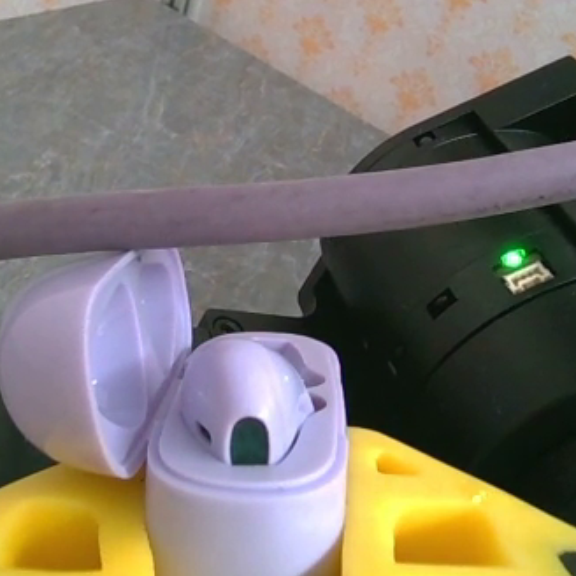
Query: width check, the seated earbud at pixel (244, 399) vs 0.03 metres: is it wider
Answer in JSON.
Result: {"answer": false}
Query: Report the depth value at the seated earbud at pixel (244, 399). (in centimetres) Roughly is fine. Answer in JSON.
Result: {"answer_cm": 6}
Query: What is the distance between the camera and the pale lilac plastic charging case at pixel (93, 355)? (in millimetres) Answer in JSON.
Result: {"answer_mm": 65}
